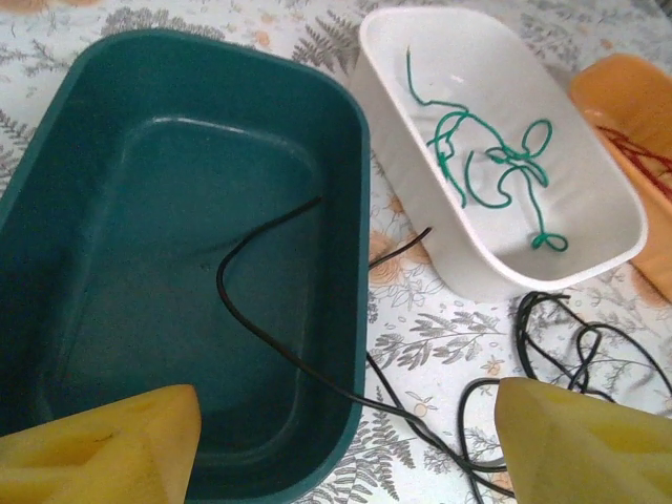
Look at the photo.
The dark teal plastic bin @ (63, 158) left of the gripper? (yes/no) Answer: Yes
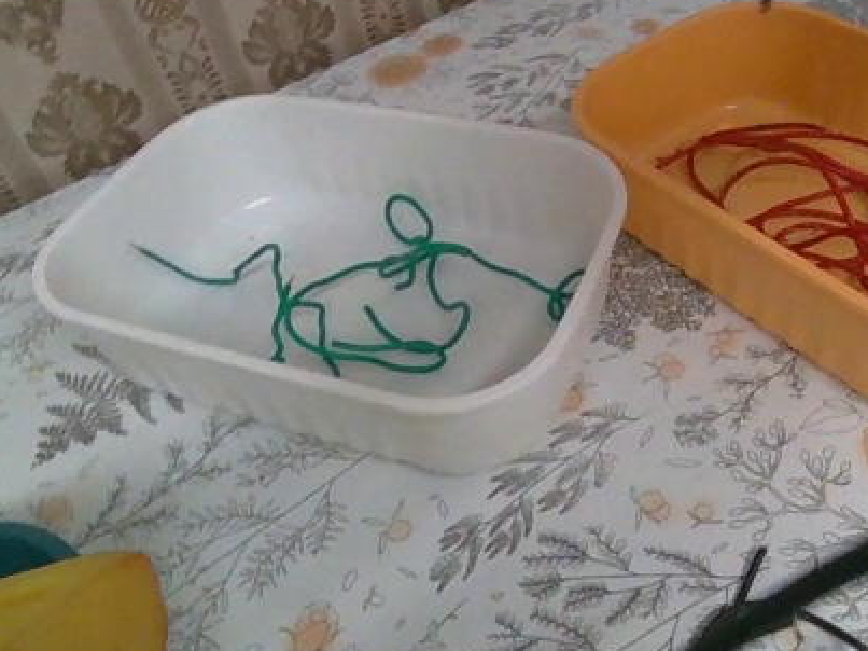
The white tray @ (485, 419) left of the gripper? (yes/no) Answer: Yes
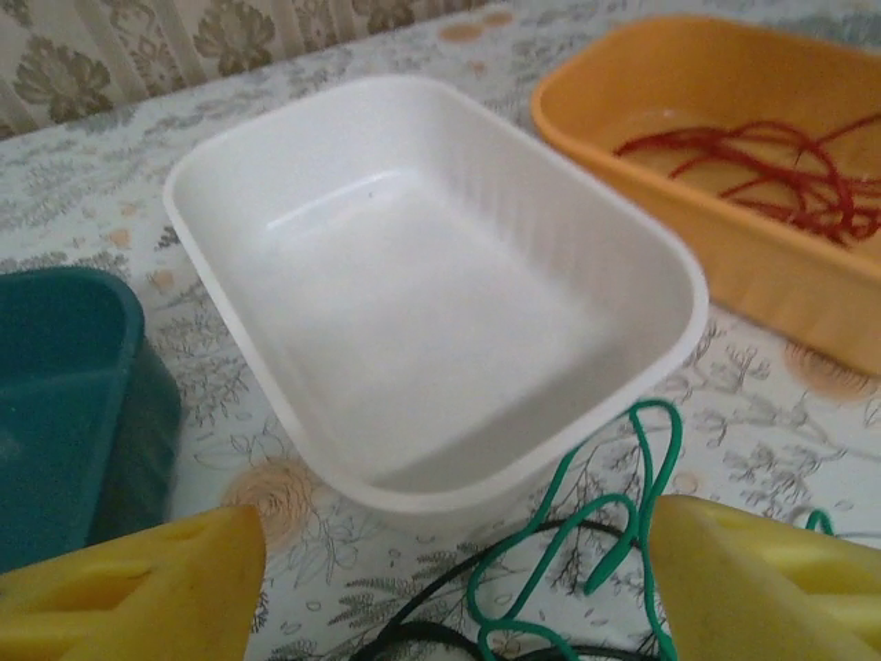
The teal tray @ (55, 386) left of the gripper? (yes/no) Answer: Yes
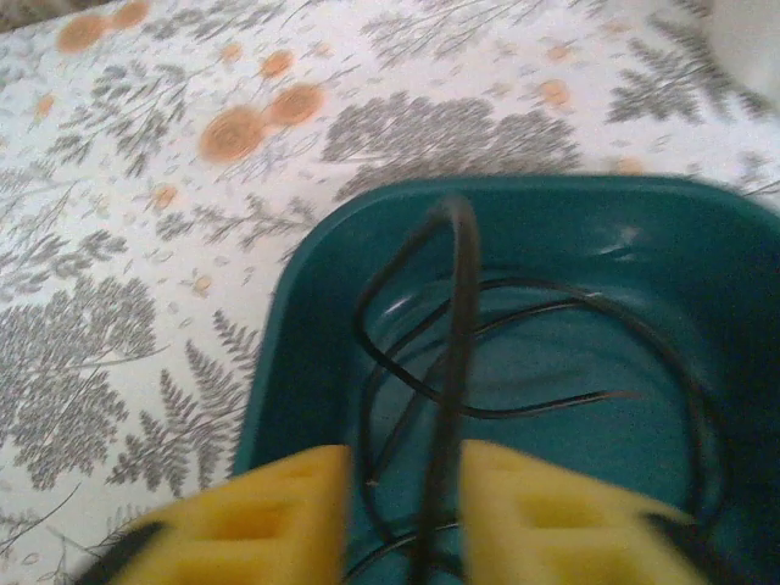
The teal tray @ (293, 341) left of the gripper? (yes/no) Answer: Yes
